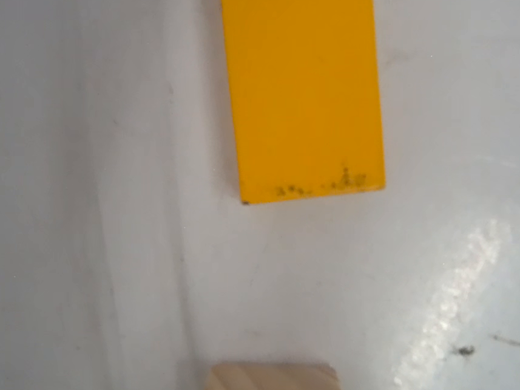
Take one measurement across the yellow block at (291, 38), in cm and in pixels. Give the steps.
True size ~ 2.8 cm
Opposite edges: (226, 44), (374, 31)
Size in the image = sqrt((374 - 226)**2 + (44 - 31)**2) = 149 px
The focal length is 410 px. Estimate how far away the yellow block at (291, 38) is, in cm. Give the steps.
Depth = focal length * true size / size in the image = 410 * 2.8 / 149 = 7.7 cm
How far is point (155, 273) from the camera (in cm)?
9.6
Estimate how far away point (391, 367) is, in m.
0.098
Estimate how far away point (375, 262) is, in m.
0.095
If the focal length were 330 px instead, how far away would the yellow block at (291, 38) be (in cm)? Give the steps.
Depth = focal length * true size / size in the image = 330 * 2.8 / 149 = 6.2 cm
